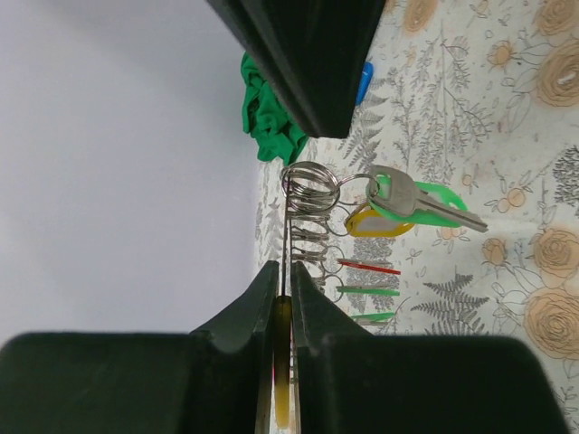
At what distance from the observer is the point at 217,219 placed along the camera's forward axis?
729 mm

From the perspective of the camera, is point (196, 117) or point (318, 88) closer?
point (318, 88)

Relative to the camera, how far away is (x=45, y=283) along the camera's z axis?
600mm

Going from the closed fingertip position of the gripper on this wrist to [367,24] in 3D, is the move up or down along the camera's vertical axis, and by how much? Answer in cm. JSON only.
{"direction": "up", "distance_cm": 8.5}

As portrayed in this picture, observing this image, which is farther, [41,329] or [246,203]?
[246,203]

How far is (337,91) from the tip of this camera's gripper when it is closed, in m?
0.072

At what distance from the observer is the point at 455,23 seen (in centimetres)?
28.5

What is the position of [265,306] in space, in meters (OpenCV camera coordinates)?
(-0.007, 0.023, 0.094)

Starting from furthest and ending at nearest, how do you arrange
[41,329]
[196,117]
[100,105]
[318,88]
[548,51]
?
[196,117] → [100,105] → [41,329] → [548,51] → [318,88]

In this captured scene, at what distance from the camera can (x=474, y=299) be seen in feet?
0.823

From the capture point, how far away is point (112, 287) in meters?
0.643

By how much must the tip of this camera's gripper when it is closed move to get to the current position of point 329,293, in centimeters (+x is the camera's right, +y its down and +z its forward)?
(5.1, 7.1, 28.9)

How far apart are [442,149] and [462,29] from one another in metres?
0.096

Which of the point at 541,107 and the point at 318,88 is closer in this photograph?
the point at 318,88

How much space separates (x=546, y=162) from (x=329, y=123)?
6.38 inches

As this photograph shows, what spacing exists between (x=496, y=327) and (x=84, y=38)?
30.57 inches

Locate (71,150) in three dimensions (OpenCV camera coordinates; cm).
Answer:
(-39.5, -12.7, 62.4)

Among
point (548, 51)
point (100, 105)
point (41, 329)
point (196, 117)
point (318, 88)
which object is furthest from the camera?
point (196, 117)

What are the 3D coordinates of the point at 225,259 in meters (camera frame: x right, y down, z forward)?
(-0.137, 0.080, 0.732)

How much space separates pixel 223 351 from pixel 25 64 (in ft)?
2.537

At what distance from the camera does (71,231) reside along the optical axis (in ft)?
2.032

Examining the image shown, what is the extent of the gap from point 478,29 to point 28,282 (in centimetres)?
71.7

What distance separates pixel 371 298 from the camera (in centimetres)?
36.1

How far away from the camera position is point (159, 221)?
68.2cm

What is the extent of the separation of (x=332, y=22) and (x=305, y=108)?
0.030m

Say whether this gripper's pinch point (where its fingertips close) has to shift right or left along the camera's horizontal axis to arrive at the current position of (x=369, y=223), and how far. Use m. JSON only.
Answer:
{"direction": "right", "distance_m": 0.039}

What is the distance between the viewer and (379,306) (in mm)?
349
